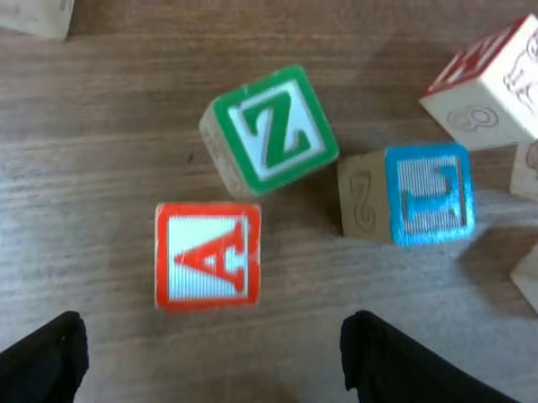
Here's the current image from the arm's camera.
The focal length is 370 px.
where's the small wooden letter cube @ (38, 17) from the tool tip, lateral vertical and depth
Report lengths in meters. Digits only. Positive means right and down and forward.
-0.056, -0.075, 0.056
